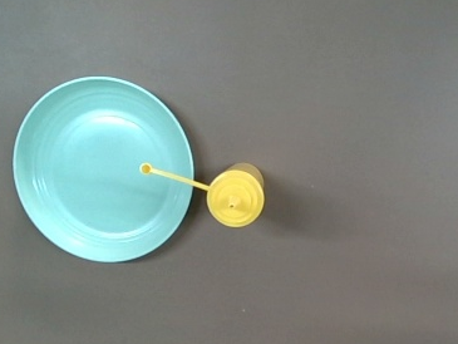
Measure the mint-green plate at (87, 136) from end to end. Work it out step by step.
Actual span ≈ 20.0 cm
Edge pixels: (103, 77), (103, 261)
Span in the image = 261 − 77 = 184 px
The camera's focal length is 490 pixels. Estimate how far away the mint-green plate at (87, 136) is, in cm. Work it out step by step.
Distance from the camera = focal length × actual span ÷ span in the image = 490 × 20.0 ÷ 184 = 53.3 cm
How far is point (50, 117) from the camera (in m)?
0.525
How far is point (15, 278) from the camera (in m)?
0.579
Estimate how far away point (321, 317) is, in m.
0.571
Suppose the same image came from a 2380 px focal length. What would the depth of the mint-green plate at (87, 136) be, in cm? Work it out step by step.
Distance from the camera = focal length × actual span ÷ span in the image = 2380 × 20.0 ÷ 184 = 258.7 cm
